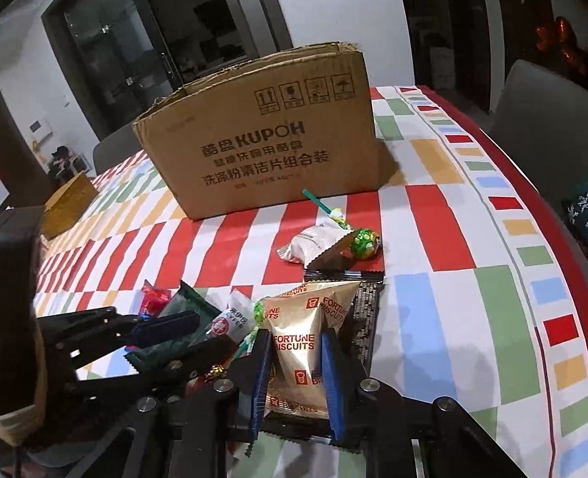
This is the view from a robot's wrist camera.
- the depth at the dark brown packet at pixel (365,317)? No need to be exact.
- About 16 cm.
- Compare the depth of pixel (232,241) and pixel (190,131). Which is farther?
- Pixel (232,241).
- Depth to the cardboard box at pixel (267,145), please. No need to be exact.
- About 23 cm.
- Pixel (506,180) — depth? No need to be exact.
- About 23 cm.
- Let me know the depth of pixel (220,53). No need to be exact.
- About 285 cm.
